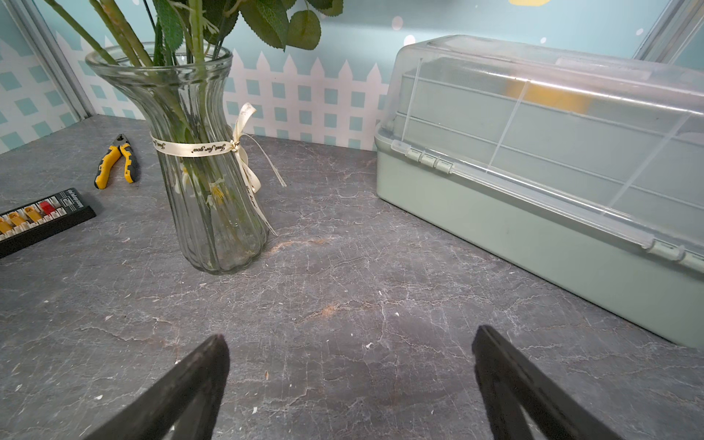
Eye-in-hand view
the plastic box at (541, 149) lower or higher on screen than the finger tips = higher
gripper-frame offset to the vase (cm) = left by 13.6 / up by 7.9 / forward by 15.1
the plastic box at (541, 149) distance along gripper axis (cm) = 19.9
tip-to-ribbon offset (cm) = left by 15.9 / up by 3.6 / forward by 16.2
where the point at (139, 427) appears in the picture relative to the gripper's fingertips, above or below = below
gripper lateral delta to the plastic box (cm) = right by 20.4
